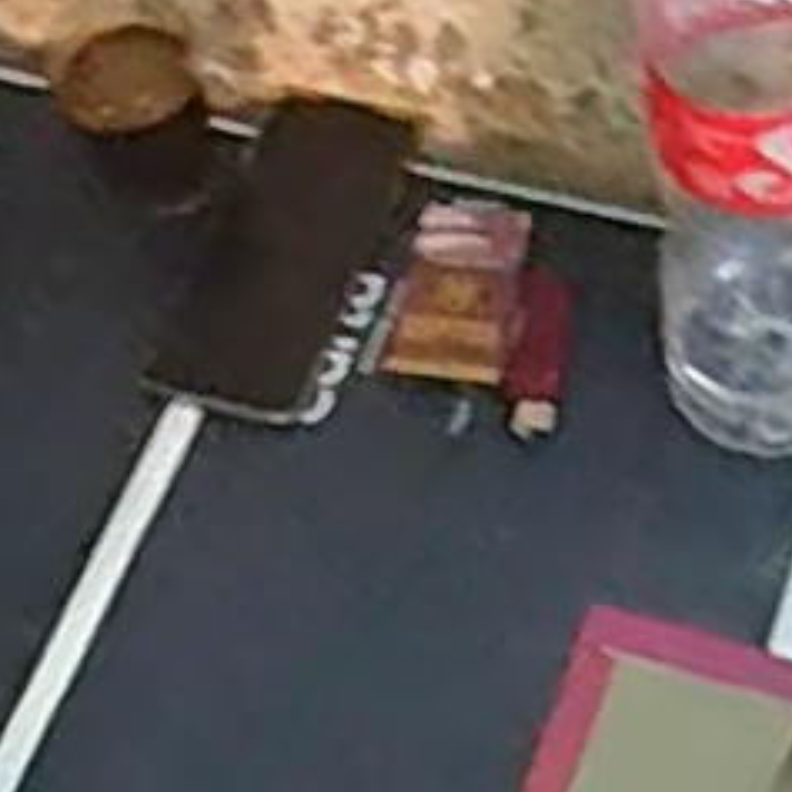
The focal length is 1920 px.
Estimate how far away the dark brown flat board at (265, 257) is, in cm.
89.8
